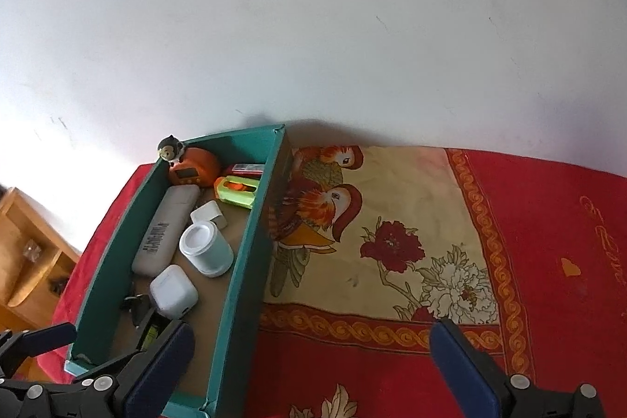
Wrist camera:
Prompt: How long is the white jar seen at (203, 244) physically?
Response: 5.8 cm

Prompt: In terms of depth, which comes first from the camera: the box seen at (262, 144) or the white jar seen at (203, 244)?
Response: The white jar

